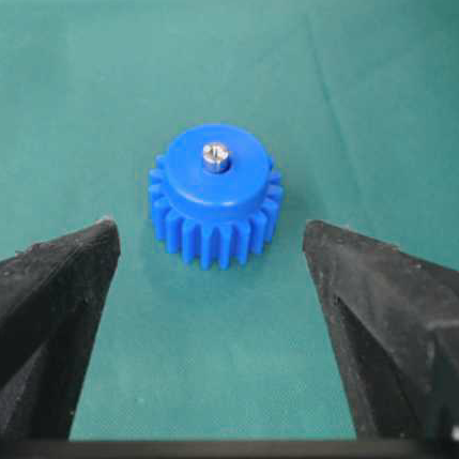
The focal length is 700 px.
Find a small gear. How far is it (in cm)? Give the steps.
Location: (214, 185)
Edges: (216, 124), (216, 258)
Apparent size = 258 − 124 = 134 px
True size ≈ 6.5 cm
Depth = focal length × true size / apparent size = 700 × 6.5 / 134 = 34.0 cm
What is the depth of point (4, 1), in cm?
44.8
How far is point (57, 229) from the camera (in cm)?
35.0
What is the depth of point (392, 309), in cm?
10.0
